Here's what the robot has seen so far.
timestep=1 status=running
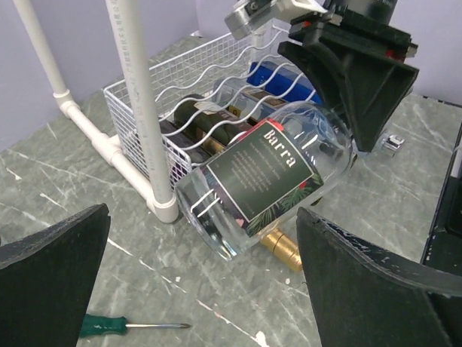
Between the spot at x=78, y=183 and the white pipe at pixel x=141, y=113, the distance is 10.8 in.
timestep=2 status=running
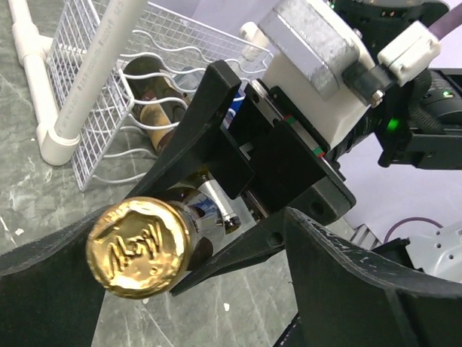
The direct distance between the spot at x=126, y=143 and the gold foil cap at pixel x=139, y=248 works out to 15.5 in.
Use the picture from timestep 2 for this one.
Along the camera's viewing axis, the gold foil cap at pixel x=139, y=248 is 3.5 in out.
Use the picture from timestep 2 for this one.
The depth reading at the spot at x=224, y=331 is 14.7 in.
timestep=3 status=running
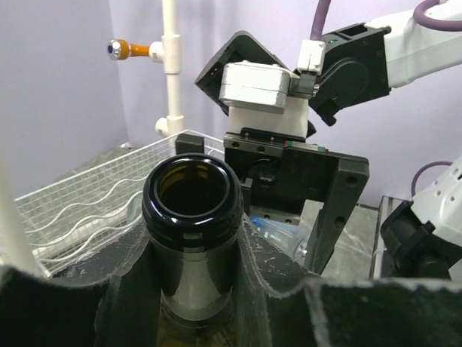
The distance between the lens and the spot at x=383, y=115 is 26.0 in.
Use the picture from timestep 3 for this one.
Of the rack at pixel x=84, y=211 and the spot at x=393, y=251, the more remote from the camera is the rack at pixel x=84, y=211.
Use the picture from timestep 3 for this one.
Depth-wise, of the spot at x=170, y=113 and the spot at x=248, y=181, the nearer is the spot at x=248, y=181.
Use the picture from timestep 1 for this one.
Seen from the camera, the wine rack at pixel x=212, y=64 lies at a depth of 23.2 in.
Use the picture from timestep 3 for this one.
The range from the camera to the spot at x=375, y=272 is 21.0 in.
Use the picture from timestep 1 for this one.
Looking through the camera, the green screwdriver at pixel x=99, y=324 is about 14.4 in away.
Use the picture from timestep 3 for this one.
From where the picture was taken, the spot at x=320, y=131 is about 28.6 in away.
